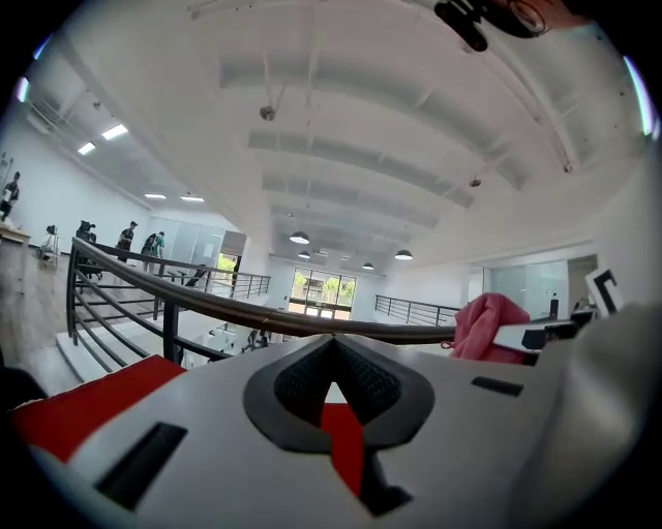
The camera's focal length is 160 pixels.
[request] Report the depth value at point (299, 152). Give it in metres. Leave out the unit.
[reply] 2.9
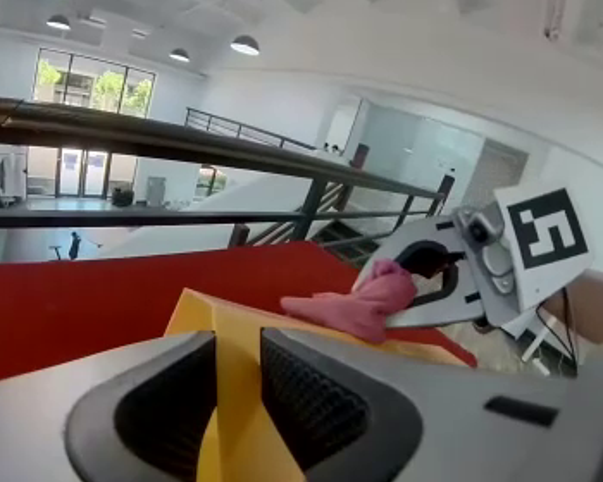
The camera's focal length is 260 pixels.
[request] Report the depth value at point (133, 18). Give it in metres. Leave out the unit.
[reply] 3.5
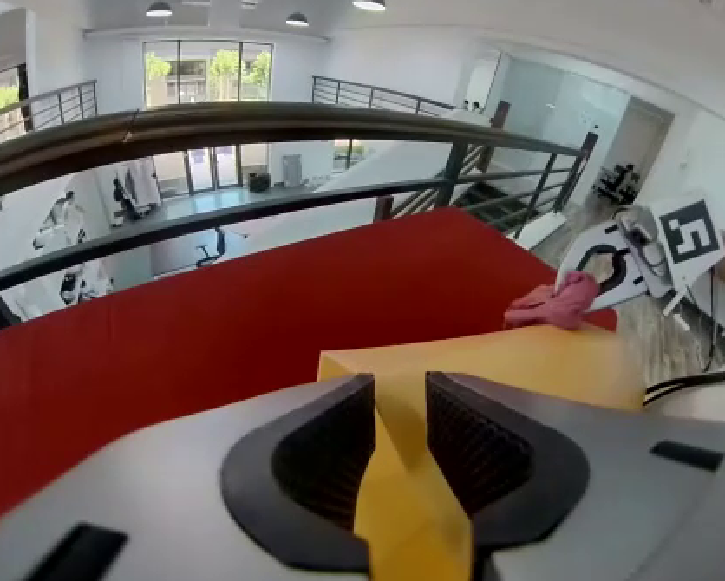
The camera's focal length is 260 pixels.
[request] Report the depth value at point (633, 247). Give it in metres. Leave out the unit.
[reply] 0.2
